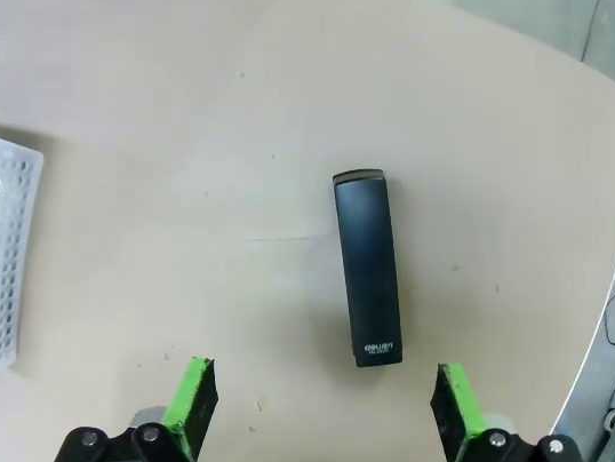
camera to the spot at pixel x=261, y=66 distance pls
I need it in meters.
It's roughly 0.27 m from the lens.

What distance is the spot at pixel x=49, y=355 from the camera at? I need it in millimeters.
Roughly 298 mm.

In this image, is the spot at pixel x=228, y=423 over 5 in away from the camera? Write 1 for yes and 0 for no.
1

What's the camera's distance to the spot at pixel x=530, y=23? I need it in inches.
Its depth is about 41 in.

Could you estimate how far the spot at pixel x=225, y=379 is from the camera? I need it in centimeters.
28 cm from the camera.

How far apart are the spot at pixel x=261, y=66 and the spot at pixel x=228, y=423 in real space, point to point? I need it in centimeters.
Close to 26 cm.

